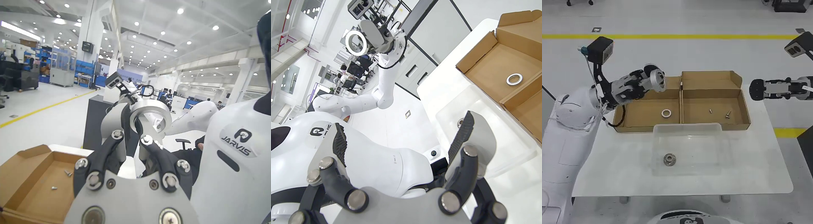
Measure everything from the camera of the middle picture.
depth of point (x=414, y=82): 109.9 centimetres.
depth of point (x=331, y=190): 5.9 centimetres.
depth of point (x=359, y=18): 32.6 centimetres.
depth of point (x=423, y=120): 187.8 centimetres.
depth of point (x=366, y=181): 39.7 centimetres.
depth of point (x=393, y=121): 258.4 centimetres.
